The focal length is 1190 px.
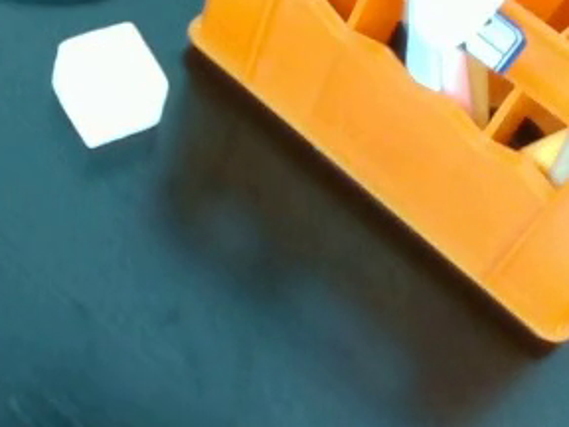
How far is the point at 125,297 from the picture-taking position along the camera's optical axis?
0.446 meters

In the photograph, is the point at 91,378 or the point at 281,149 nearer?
the point at 91,378

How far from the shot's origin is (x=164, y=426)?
1.395ft

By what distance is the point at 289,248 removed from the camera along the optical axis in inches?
18.72

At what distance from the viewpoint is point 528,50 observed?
389 mm

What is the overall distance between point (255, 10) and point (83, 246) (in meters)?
0.116

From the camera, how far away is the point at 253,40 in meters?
0.486

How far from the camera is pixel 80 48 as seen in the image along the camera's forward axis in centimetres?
46.8

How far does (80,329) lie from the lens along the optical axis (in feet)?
1.427

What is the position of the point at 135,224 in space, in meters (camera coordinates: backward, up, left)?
(-0.463, -0.004, 0.058)

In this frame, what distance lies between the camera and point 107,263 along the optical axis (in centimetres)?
45.1

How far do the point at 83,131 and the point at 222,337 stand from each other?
0.100 meters

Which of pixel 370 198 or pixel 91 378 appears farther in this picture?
pixel 370 198

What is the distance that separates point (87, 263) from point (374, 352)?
4.46 inches

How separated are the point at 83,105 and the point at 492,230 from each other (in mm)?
164

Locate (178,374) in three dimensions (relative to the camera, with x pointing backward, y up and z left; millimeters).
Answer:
(-436, -58, 38)

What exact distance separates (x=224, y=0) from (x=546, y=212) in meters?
0.153

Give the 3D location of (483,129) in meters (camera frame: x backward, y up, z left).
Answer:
(-0.443, 0.031, -0.072)

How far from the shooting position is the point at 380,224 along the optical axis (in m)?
0.491
